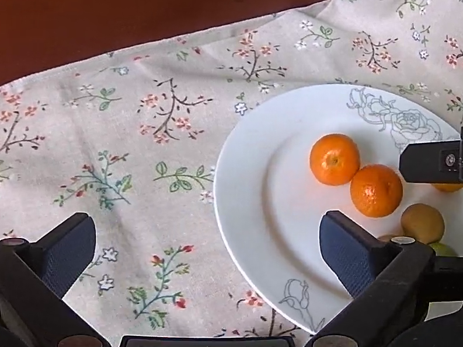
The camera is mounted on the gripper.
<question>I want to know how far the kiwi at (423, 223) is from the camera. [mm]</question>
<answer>229</answer>
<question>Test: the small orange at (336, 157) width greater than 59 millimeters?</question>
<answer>no</answer>
